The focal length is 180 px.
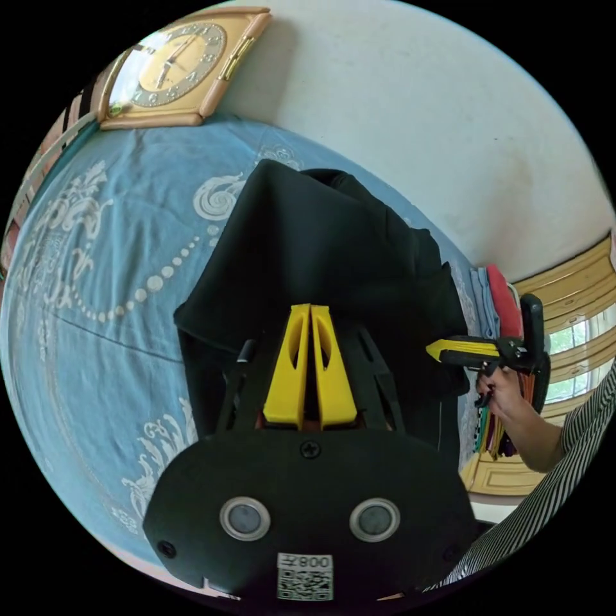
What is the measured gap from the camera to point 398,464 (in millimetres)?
40

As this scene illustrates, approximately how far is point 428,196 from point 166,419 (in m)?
0.870

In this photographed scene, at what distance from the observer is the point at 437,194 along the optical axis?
18.43 inches

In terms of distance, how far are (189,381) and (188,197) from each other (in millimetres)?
251

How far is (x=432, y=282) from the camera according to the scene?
0.295 m

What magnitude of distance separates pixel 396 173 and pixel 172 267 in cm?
63.2

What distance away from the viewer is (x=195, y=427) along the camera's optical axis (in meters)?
0.150

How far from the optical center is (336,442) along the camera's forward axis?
49 millimetres

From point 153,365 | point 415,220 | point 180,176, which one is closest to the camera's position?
point 153,365

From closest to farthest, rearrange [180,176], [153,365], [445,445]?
[153,365] < [180,176] < [445,445]

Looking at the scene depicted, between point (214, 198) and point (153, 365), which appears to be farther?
point (214, 198)

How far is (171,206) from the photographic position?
7.19 inches

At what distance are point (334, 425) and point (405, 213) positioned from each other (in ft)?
1.994

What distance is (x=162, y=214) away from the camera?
0.175 meters

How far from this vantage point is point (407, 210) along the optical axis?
18.81 inches

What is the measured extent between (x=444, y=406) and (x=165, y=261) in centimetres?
60.4

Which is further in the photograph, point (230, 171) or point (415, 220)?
point (415, 220)

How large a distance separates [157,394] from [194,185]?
0.968 ft

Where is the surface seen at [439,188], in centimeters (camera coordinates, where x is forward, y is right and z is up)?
(43.8, 45.9, 43.9)

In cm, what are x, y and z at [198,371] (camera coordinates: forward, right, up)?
(16.2, -11.7, -6.1)

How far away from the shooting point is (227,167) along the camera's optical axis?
0.763 ft

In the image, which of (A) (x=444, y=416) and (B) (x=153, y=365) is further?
(A) (x=444, y=416)

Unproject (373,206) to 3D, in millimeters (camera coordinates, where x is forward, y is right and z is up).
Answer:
(251, 103, 173)
